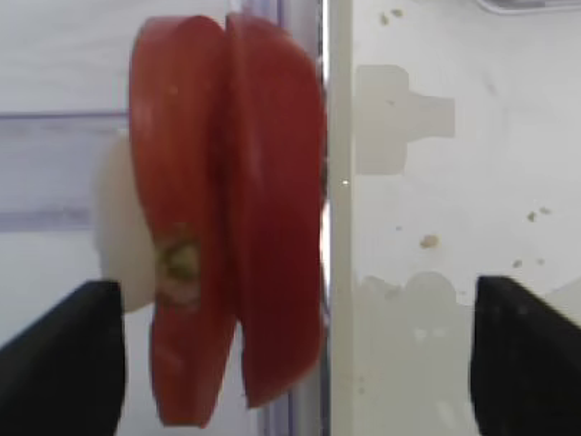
- Left or right of the claw is the upright tomato slices at (230, 215)?
- Compared with the jaws, the upright tomato slices at (230, 215) is off to the left.
